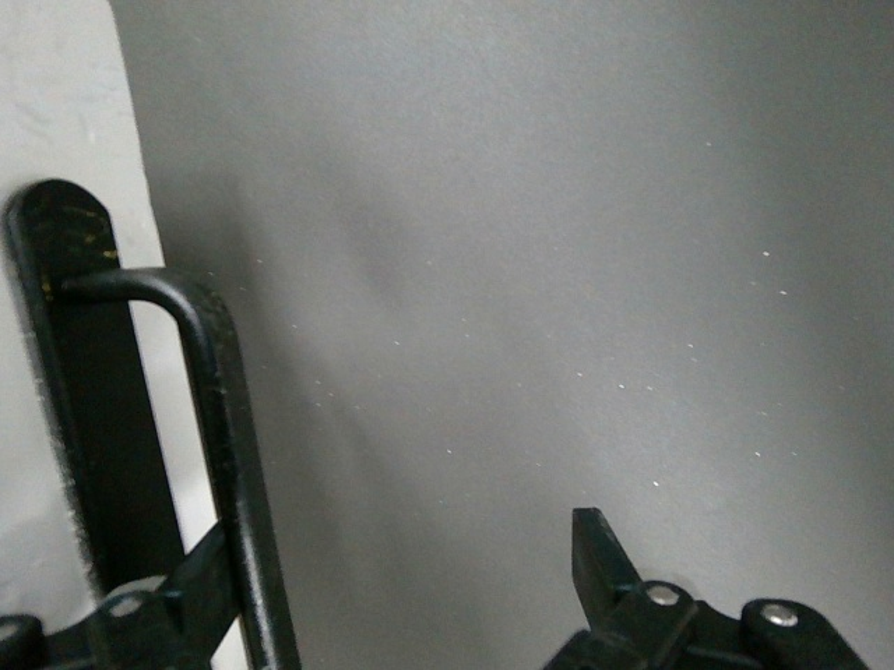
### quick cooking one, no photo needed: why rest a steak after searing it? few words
So it keeps its juices

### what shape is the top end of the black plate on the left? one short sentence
The top end of the plate is rounded.

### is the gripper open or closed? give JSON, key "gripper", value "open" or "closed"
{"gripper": "open"}

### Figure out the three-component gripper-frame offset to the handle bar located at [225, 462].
left by 42 mm, up by 37 mm, back by 36 mm

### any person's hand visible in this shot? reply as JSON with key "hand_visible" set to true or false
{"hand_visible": false}

